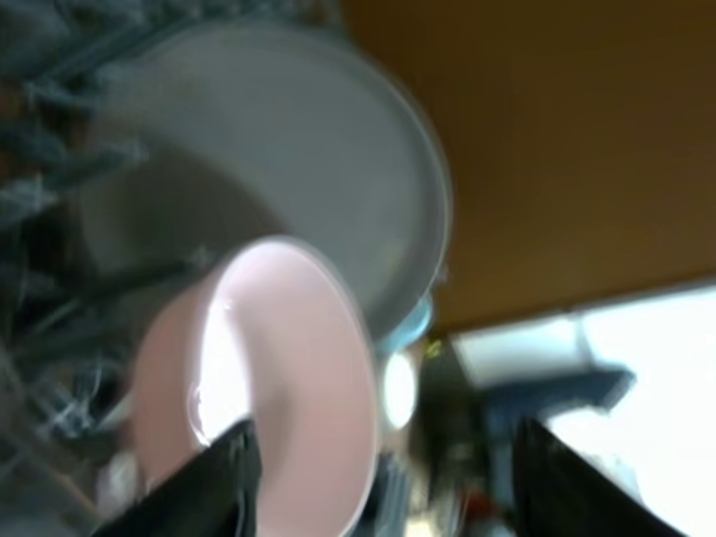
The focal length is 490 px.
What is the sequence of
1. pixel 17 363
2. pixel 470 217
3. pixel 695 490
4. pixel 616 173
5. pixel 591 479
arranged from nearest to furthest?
pixel 591 479
pixel 17 363
pixel 616 173
pixel 470 217
pixel 695 490

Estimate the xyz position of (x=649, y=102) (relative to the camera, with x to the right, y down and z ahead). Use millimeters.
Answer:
(330, -188, 525)

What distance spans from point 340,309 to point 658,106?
1.625 ft

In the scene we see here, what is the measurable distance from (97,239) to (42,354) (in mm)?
63

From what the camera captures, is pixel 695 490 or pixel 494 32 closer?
pixel 494 32

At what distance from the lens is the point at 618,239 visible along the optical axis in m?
0.628

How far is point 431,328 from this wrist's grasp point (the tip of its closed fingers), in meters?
0.713

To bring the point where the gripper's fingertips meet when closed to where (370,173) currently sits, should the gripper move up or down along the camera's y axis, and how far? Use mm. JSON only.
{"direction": "up", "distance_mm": 82}

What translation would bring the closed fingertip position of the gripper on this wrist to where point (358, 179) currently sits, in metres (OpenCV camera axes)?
(-0.005, -0.079, 0.155)

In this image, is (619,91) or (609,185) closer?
(619,91)

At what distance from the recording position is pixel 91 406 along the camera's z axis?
0.236 m

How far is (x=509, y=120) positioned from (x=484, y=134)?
0.035 m

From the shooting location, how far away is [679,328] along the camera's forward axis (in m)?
1.650

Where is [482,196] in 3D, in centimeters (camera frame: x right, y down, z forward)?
(16.7, -9.6, 63.8)

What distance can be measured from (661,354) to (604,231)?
54.72 inches

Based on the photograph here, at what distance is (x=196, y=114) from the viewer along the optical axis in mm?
241

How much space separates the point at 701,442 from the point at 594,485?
2208 mm

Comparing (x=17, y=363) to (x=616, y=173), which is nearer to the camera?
(x=17, y=363)

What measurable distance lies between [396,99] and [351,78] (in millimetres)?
23

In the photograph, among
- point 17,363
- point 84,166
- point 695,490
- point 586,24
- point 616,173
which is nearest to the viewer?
point 17,363

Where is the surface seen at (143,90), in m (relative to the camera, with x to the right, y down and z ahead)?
(-0.101, -0.085, 0.236)

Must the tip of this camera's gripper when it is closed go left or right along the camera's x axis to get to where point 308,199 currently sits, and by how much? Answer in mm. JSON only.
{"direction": "left", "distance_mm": 31}

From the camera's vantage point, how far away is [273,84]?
9.18 inches

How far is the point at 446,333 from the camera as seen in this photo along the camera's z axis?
0.788 metres

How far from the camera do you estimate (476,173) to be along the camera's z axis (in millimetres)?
622

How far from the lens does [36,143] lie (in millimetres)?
237

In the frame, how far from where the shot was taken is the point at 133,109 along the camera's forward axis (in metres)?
0.240
